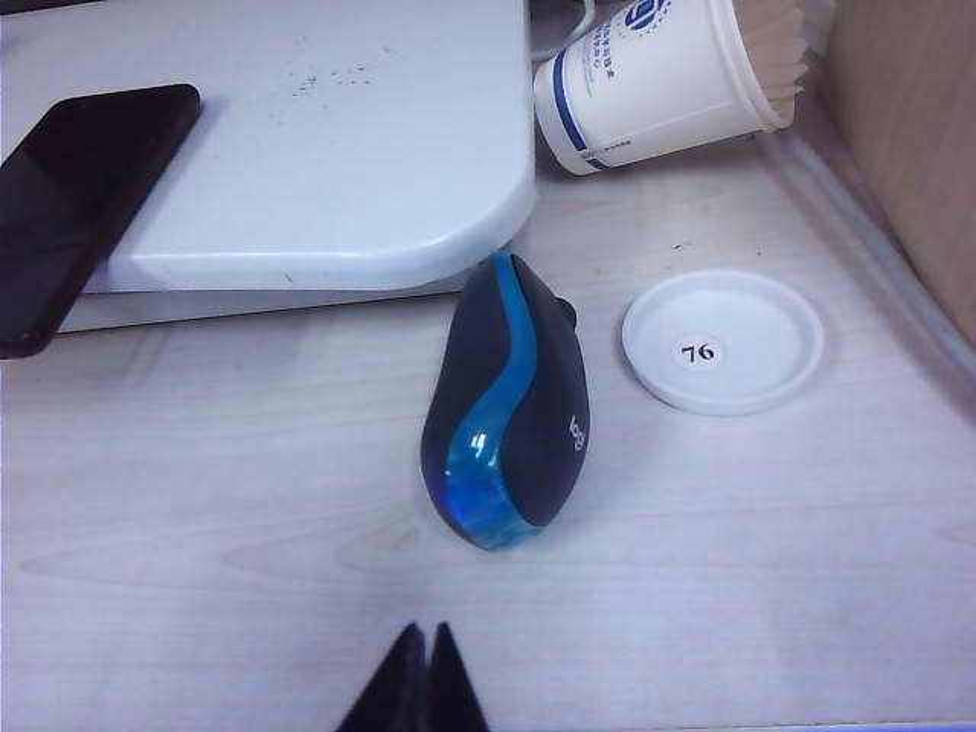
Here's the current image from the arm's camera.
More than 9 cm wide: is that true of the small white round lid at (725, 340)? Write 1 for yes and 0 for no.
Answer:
0
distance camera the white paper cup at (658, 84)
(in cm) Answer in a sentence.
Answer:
The distance from the camera to the white paper cup at (658, 84) is 27.1 cm.
